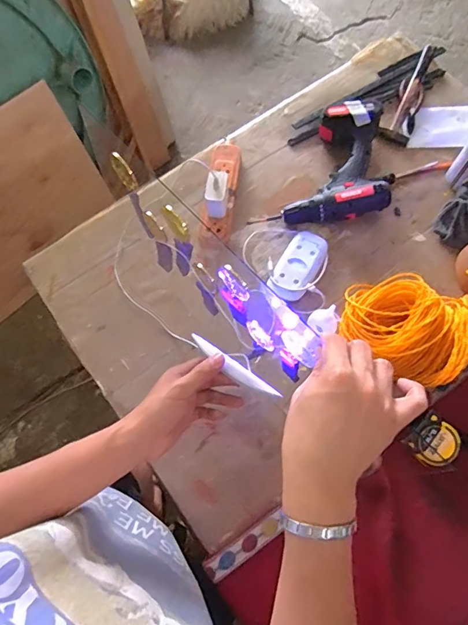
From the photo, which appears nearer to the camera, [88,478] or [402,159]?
[88,478]

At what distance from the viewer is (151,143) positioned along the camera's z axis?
5.243 feet

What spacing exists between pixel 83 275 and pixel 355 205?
18.74 inches

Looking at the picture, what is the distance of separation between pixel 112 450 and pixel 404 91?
2.782ft

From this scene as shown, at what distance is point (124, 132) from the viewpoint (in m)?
1.510

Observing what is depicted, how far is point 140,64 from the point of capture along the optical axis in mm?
1441

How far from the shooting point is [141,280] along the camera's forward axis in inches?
29.32

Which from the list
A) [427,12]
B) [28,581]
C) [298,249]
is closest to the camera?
[28,581]

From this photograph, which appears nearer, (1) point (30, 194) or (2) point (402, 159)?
(2) point (402, 159)

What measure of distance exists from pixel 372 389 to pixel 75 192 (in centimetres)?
134.8

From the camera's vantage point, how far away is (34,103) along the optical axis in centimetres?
120.3

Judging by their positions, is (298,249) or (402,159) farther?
(402,159)

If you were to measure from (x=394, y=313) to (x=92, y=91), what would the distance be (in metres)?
1.171

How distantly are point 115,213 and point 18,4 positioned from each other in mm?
756

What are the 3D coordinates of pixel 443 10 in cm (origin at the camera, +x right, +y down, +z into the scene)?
(97.4, -140.1, 205.3)

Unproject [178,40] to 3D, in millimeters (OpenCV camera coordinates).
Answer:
(-238, -1168, 1902)

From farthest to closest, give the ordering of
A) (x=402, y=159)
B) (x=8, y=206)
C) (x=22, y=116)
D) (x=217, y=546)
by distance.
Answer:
(x=8, y=206), (x=22, y=116), (x=402, y=159), (x=217, y=546)

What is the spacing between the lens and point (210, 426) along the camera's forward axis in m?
0.667

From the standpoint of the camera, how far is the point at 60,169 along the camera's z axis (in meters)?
1.372

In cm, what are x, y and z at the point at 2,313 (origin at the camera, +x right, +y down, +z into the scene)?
(-77.0, 0.3, 146.9)

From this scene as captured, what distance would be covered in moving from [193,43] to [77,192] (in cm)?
95.7

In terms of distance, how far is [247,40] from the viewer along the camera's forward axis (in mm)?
1924

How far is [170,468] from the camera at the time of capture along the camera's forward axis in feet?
2.128
